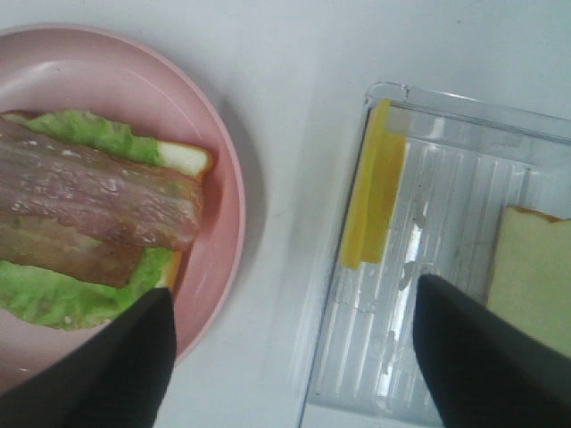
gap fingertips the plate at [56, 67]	22.3 cm
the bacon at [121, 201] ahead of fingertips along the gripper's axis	12.3 cm
